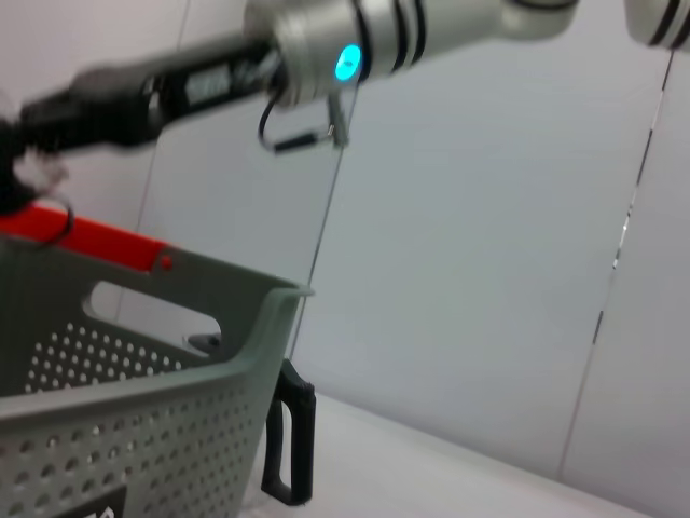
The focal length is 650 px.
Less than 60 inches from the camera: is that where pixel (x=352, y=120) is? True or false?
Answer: True.
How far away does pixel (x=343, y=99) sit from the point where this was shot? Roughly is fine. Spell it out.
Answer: Thirty-seven inches.
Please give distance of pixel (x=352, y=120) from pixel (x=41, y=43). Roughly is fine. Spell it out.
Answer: Twenty-one inches.
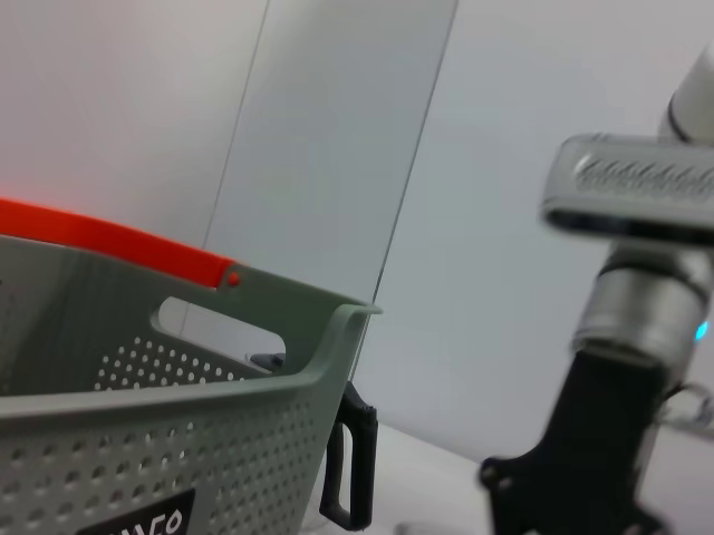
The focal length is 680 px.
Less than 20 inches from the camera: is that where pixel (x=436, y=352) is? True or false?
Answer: False.
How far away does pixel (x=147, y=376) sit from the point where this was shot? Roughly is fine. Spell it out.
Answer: Nineteen inches.
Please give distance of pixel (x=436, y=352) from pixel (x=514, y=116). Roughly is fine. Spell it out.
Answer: Thirteen inches.
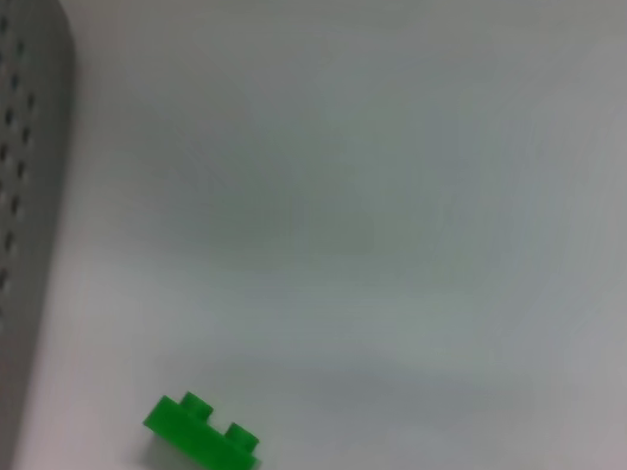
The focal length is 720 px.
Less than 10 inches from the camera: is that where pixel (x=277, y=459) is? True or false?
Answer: True.
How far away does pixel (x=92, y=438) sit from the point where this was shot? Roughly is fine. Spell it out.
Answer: Eight inches.
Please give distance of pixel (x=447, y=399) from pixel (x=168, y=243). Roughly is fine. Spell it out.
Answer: Four inches.
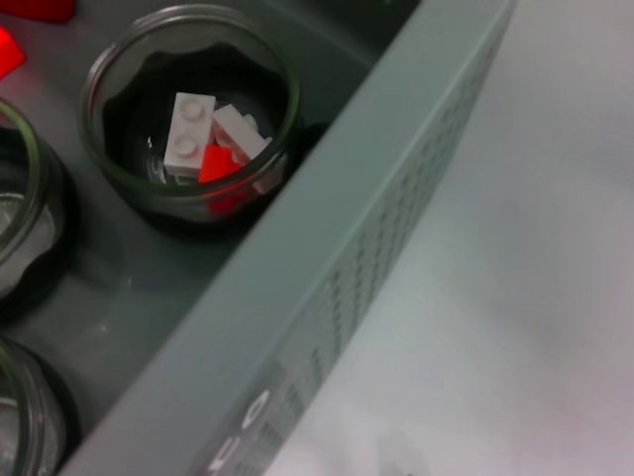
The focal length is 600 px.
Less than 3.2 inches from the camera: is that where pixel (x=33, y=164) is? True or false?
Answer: False.
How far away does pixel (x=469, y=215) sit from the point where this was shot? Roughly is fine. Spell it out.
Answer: Nine inches.
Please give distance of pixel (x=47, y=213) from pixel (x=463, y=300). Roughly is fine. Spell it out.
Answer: Six inches.
